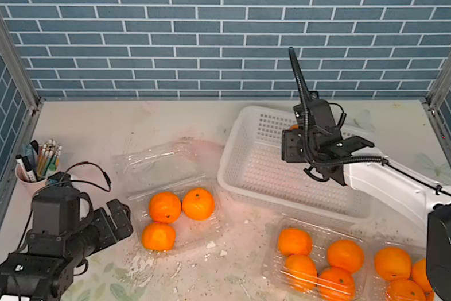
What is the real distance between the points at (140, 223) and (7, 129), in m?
0.484
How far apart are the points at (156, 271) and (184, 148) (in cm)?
33.4
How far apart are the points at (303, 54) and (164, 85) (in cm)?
40.6
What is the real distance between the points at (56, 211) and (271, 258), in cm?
52.9
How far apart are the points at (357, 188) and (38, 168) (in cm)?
67.9
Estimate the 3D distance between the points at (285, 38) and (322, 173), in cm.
50.5
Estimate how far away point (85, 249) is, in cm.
65.0
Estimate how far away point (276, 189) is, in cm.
104.0
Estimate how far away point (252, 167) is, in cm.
107.7
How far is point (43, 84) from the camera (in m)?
1.230
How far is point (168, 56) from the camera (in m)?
1.147
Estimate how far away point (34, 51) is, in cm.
113.6
